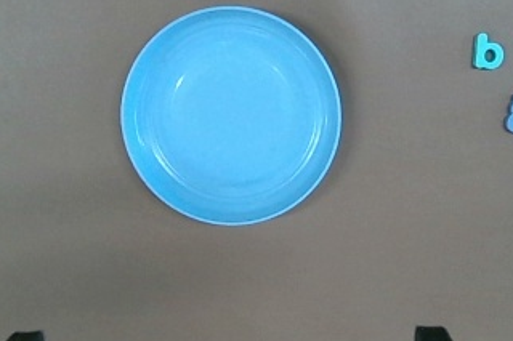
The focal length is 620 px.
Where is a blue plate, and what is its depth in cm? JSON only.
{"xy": [230, 98], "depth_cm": 57.3}
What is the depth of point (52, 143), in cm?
59.1
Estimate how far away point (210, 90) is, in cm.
57.4
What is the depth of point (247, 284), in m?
0.594
